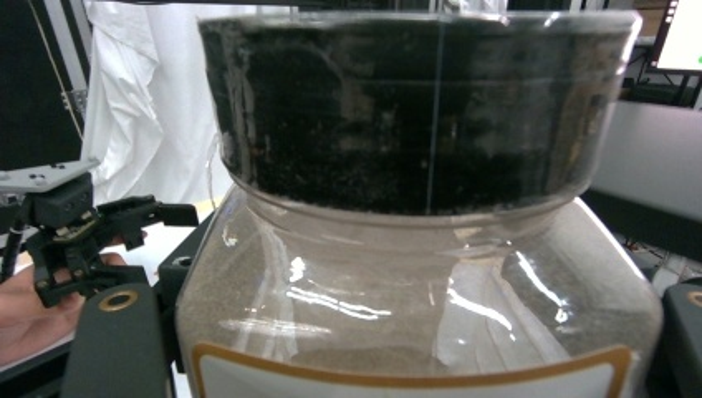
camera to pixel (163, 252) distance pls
approximately 0.476 meters
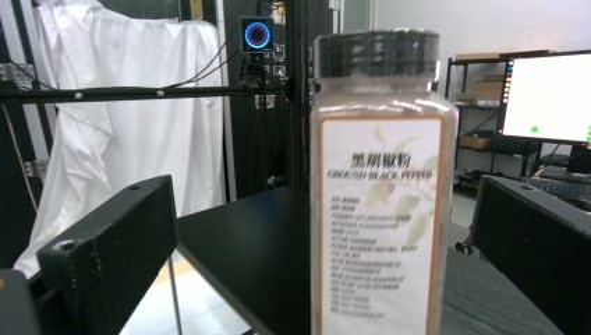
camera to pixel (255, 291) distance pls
approximately 0.254 meters
